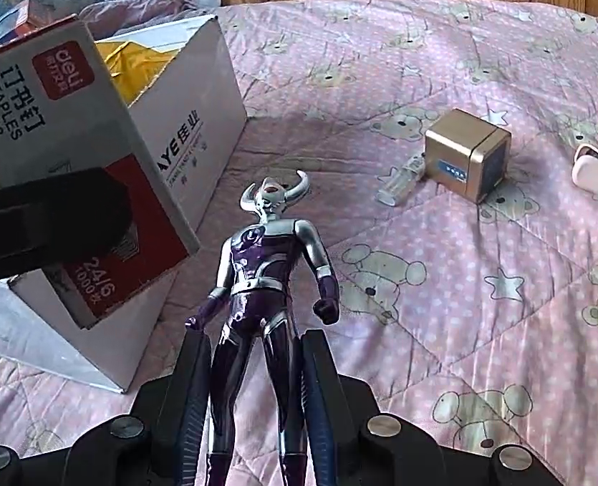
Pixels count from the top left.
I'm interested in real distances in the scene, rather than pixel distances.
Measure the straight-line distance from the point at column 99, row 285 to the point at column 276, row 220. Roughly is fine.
Approximately 0.06 m.
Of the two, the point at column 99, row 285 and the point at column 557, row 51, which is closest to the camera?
The point at column 99, row 285.
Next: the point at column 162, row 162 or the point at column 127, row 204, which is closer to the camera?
The point at column 127, row 204.
